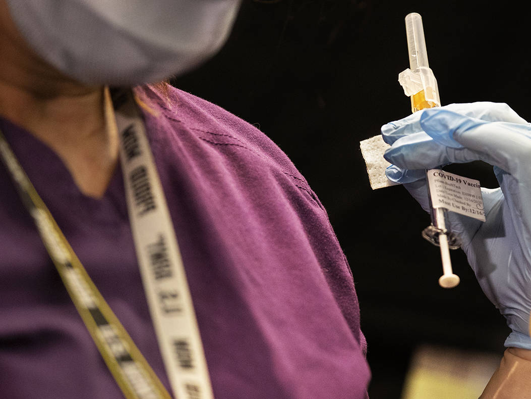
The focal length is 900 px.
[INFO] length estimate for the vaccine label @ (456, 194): 3.5 centimetres.
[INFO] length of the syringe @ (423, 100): 14.5 centimetres.
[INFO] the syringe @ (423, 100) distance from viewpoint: 48.2 centimetres.
